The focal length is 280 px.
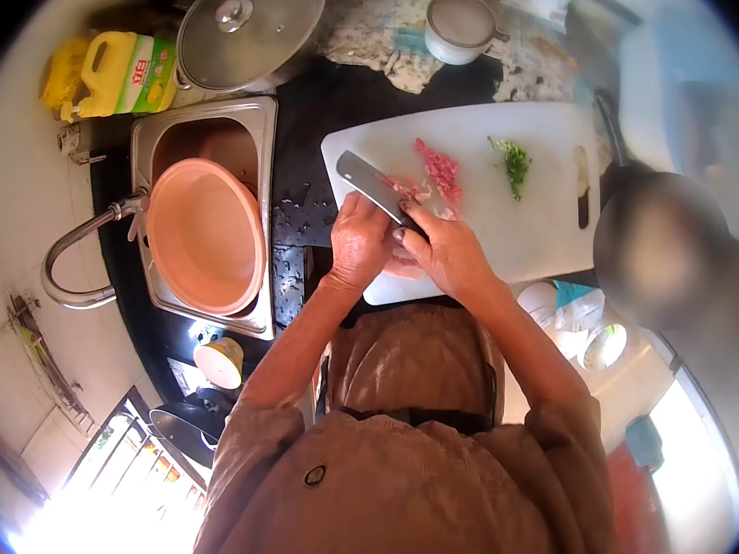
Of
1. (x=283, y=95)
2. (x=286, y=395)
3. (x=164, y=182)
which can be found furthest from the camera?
(x=164, y=182)

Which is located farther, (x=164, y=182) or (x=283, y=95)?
(x=164, y=182)

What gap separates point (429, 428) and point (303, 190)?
0.385 metres

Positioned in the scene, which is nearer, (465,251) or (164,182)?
(465,251)

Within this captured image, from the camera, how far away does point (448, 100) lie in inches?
13.63

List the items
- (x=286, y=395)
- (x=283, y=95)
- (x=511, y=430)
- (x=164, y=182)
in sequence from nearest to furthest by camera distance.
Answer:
(x=511, y=430)
(x=286, y=395)
(x=283, y=95)
(x=164, y=182)

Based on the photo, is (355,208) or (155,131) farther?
(155,131)

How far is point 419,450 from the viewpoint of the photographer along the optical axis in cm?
22.3

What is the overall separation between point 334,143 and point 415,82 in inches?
6.01

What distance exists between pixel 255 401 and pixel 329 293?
172mm

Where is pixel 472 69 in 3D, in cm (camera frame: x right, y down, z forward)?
(15.0, -30.9, 31.5)

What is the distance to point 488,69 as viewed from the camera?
1.015 ft

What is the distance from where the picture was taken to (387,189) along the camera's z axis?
374 mm

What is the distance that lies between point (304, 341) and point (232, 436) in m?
0.151

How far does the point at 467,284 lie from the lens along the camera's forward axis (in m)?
0.296

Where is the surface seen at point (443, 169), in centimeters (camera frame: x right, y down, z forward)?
(10.5, -15.4, 37.4)

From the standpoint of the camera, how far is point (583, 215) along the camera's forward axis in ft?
1.223

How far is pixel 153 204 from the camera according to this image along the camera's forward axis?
1.544 feet

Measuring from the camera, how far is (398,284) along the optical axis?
1.560 ft

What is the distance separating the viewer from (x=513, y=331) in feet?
0.910

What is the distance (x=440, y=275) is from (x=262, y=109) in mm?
373

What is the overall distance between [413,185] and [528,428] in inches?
14.11

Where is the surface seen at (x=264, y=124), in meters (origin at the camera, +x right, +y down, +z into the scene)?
(-0.168, -0.246, 0.387)
